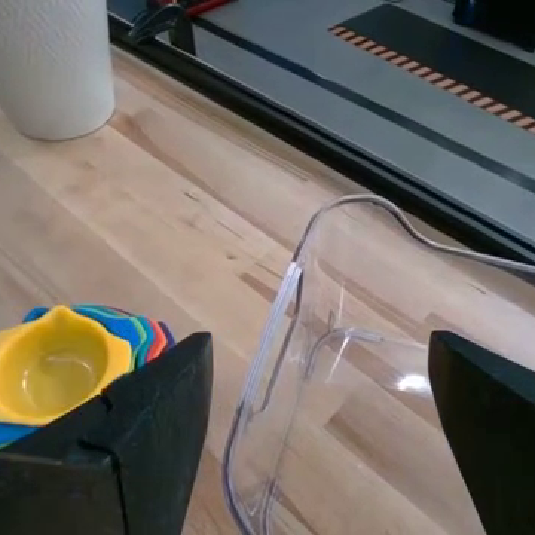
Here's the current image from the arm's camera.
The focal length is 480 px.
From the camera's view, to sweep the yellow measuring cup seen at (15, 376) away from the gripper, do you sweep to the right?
No.
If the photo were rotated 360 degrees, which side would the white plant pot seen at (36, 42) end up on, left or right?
Left.
